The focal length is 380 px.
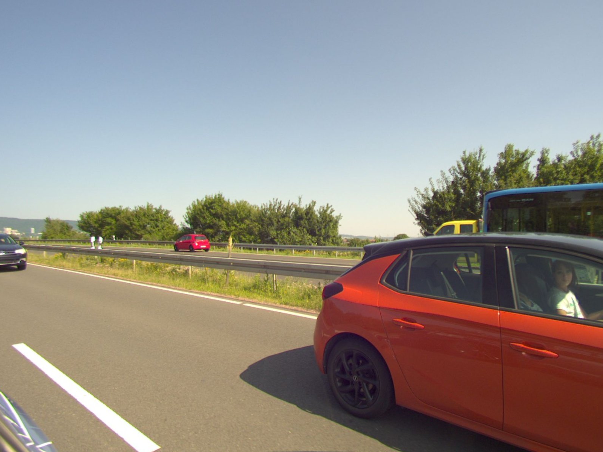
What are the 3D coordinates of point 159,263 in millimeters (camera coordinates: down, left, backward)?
(1227, 4738, -12722)

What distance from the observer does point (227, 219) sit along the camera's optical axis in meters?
40.3

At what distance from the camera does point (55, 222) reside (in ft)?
260

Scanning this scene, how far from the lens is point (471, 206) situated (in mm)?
23877

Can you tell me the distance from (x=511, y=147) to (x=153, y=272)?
70.6 feet

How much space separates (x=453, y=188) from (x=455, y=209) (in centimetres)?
150

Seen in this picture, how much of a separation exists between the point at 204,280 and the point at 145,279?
2.41 meters

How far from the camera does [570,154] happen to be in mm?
22133

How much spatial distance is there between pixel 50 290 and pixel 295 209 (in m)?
26.8

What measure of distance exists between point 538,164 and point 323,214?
17.7m

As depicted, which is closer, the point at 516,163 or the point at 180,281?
the point at 180,281

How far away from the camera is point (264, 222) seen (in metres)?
36.5

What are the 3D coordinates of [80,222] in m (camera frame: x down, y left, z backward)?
(-0.58, 36.91, -63.74)

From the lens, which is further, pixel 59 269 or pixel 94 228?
pixel 94 228

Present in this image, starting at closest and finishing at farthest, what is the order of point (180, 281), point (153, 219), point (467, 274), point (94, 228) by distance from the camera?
point (467, 274) < point (180, 281) < point (153, 219) < point (94, 228)

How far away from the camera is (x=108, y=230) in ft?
195

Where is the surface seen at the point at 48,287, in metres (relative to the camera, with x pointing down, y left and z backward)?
(1.69, 7.16, -10.85)

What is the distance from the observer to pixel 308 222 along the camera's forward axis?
1397 inches

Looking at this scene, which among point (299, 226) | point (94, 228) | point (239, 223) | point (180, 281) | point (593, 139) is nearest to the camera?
point (180, 281)

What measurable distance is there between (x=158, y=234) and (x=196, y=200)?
10.8m

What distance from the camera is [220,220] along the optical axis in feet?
135

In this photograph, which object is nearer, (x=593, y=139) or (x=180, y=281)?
(x=180, y=281)

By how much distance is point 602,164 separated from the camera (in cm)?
2129
